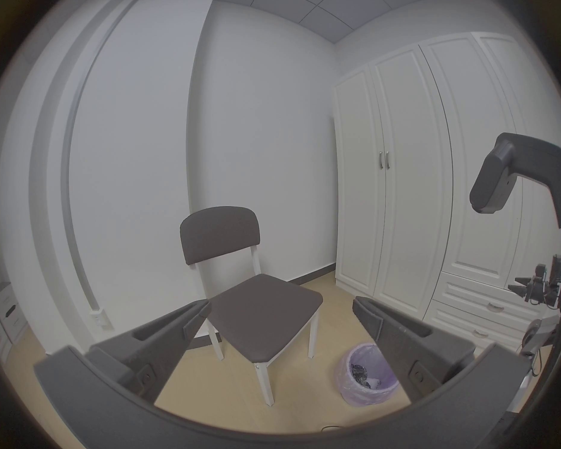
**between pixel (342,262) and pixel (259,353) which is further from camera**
Pixel (342,262)

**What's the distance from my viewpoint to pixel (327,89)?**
Approx. 1239 millimeters

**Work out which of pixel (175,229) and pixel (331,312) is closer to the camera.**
Pixel (175,229)

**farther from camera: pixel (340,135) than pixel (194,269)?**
Yes

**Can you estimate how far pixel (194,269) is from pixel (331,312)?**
Approx. 976 millimeters

